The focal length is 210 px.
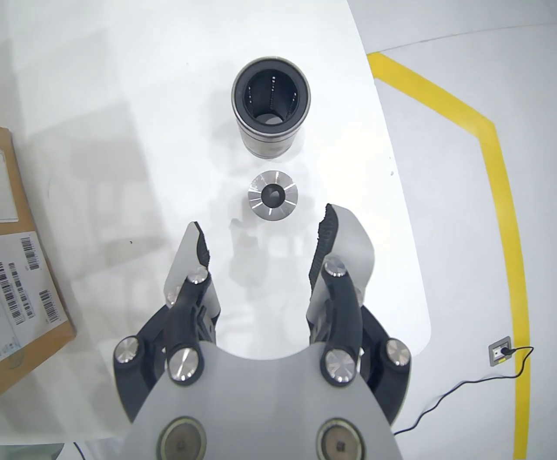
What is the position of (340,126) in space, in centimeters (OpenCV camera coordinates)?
(6.9, -9.3, 19.8)

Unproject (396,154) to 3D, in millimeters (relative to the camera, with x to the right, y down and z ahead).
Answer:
(482, -256, 766)

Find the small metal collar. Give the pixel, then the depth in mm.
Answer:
[273, 196], 154 mm

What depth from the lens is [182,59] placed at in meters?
0.19

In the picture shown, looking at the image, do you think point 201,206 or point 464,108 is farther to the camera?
point 464,108

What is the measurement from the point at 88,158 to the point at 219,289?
0.19 metres

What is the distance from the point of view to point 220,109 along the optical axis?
19.6 centimetres

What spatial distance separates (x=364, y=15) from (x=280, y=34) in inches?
35.55

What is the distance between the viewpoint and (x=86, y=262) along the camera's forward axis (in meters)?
0.21

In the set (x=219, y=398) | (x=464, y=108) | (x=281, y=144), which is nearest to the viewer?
(x=219, y=398)

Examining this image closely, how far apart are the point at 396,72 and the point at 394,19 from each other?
0.743 ft

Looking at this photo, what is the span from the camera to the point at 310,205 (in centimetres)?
20.6

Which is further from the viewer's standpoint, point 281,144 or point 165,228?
point 165,228

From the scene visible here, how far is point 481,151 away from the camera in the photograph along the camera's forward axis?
0.76m

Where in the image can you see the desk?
[130, 131]

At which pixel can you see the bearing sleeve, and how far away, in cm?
[270,114], 19.7 cm

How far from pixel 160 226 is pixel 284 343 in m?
0.18

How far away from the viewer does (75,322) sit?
212 millimetres

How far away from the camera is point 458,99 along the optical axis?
0.75 metres

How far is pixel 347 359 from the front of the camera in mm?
58
